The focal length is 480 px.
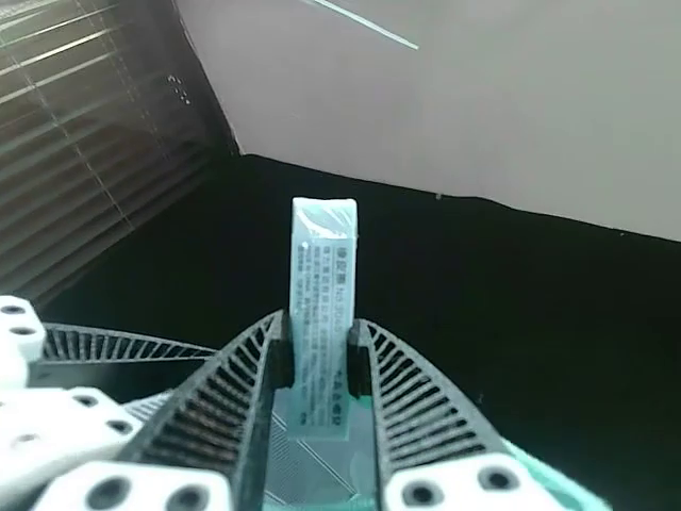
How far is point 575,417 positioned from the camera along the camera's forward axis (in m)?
0.333

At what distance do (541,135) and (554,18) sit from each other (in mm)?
104

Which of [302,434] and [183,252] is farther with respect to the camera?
[183,252]

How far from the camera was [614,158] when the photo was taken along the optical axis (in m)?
0.385

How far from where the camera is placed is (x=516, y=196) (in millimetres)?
488

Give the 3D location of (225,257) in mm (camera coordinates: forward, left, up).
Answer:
(597, 140, -12)

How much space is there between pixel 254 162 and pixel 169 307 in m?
0.300

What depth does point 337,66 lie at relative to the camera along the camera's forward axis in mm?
511

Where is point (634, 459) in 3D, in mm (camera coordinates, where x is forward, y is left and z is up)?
(301, -185, -132)

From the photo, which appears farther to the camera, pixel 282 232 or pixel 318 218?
pixel 282 232

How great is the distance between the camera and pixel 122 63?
62.5 centimetres

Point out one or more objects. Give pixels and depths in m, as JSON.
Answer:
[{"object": "eraser", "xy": [322, 302], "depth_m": 0.129}]

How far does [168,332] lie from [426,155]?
0.337 m

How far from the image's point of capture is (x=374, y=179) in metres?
0.619

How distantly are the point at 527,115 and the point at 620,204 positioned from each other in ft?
0.366

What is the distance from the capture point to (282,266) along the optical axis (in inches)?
21.68

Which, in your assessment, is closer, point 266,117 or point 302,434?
point 302,434

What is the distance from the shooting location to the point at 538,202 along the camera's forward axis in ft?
1.549
